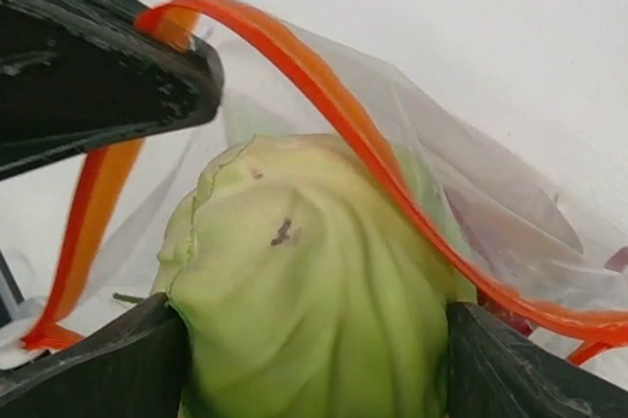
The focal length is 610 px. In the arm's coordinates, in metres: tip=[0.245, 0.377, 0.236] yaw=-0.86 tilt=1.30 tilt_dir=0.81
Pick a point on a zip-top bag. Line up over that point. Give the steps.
Zip-top bag: pixel (494, 203)
Spot straight below the gripper: (314, 311)
Offset right in the picture ~ 0.037 m
Offset up in the picture ~ 0.125 m
Picture right, in the arm's axes = (cos(yaw), sin(yaw)) = (cos(-0.86), sin(-0.86)) = (0.652, -0.758)
Picture up, in the arm's axes = (-sin(yaw), cos(yaw)) = (0.758, 0.652)
Move = offset right * picture right + offset up * picture up = 0.037 * (0.652, -0.758) + 0.125 * (0.758, 0.652) = (0.119, 0.053) m
Target = tip + move = (0.245, 0.377) + (0.119, 0.053) = (0.364, 0.430) m
Length of the move = sqrt(0.119**2 + 0.053**2) = 0.130 m
Lined up before the move (within 0.02 m)? 0.130 >= 0.02, so no
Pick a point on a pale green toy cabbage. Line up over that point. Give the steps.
Pale green toy cabbage: pixel (316, 337)
Spot straight below the gripper: (314, 311)
Offset right in the picture ~ 0.009 m
Offset up in the picture ~ -0.011 m
Picture right, in the arm's axes = (cos(yaw), sin(yaw)) = (cos(-0.86), sin(-0.86)) = (0.652, -0.758)
Picture up, in the arm's axes = (-sin(yaw), cos(yaw)) = (0.758, 0.652)
Move = offset right * picture right + offset up * picture up = 0.009 * (0.652, -0.758) + (-0.011) * (0.758, 0.652) = (-0.002, -0.014) m
Target = tip + move = (0.245, 0.377) + (-0.002, -0.014) = (0.243, 0.363) m
Length of the move = sqrt((-0.002)**2 + (-0.014)**2) = 0.014 m
Lined up before the move (within 0.02 m)? 0.014 < 0.02, so yes
